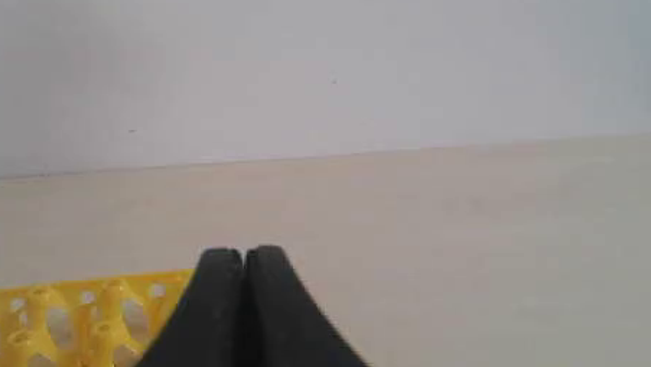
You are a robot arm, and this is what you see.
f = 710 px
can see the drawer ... false
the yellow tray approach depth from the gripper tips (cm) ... 20.9
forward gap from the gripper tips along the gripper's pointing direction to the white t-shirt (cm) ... no white t-shirt in view
